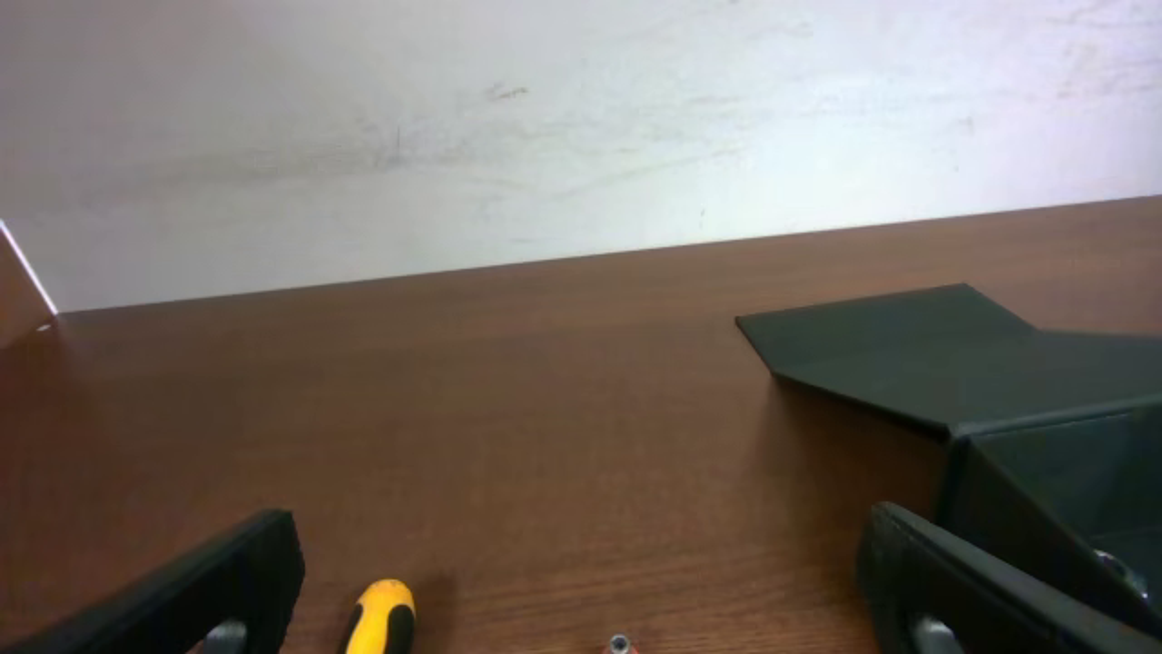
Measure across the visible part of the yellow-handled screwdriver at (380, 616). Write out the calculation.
Actual span ≈ 2.5 cm
Edge pixels: (353, 616), (414, 616)
Span in pixels = 414 − 353 = 61 px
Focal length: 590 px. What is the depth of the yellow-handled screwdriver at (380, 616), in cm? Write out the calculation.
Distance = focal length × actual span ÷ span in pixels = 590 × 2.5 ÷ 61 = 24.2 cm
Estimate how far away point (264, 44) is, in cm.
52.0
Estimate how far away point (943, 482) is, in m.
0.251
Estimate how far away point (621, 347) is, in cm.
46.7
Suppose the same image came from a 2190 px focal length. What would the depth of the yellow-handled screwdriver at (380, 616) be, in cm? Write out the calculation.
Distance = focal length × actual span ÷ span in pixels = 2190 × 2.5 ÷ 61 = 89.8 cm
